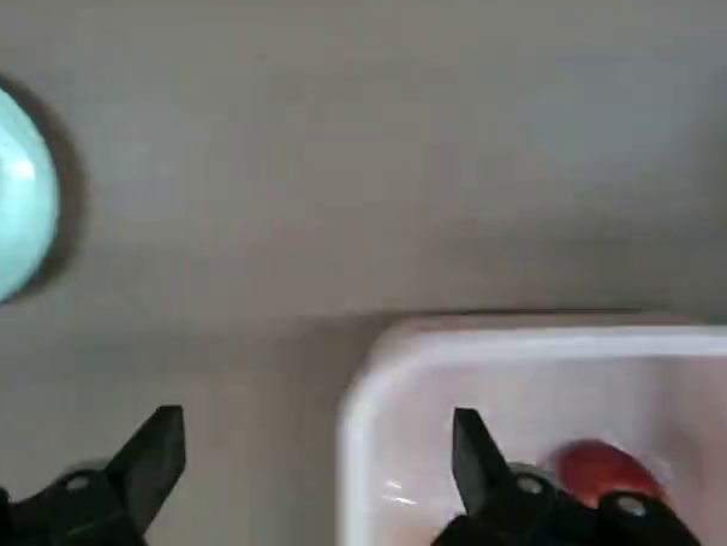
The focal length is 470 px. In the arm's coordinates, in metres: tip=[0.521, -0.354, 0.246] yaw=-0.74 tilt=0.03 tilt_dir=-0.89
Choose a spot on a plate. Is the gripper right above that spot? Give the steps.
Plate: pixel (9, 184)
Spot straight below the gripper: (331, 285)
Gap right in the image ~ -0.262 m
Gap up in the image ~ 0.085 m
Image right, in the arm's axes = (cos(yaw), sin(yaw)) = (cos(-0.74), sin(-0.74)) = (0.738, -0.674)
Image up, in the arm's axes = (-sin(yaw), cos(yaw)) = (0.674, 0.738)
Move = gap right * image right + gap up * image up = -0.262 * (0.738, -0.674) + 0.085 * (0.674, 0.738) = (-0.136, 0.239) m
Target = tip + move = (0.521, -0.354) + (-0.136, 0.239) = (0.385, -0.115) m
Distance to move = sqrt((-0.136)**2 + 0.239**2) = 0.275 m
Lined up (within 0.02 m)? 0.275 >= 0.02, so no
